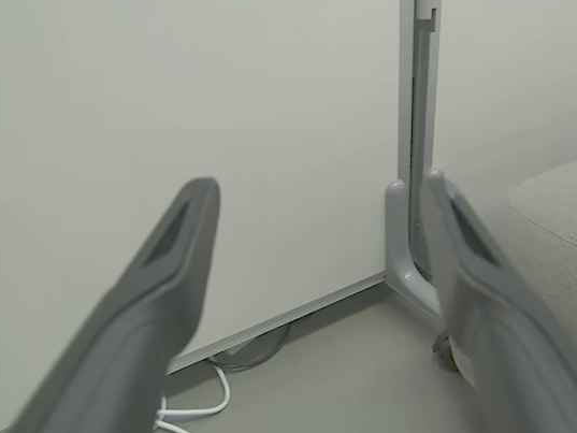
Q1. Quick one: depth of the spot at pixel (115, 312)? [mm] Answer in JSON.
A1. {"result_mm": 79}

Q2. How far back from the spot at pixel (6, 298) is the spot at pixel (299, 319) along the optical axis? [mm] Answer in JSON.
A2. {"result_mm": 310}

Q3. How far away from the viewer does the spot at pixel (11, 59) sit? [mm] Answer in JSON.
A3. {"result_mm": 527}

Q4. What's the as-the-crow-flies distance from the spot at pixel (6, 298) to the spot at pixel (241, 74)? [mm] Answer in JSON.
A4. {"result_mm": 370}

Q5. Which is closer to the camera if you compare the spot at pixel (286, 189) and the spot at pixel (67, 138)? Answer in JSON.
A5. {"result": "spot at pixel (67, 138)"}

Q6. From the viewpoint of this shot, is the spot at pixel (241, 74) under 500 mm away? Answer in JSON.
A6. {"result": false}

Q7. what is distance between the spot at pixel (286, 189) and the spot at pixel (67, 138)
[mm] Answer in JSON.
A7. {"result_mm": 289}

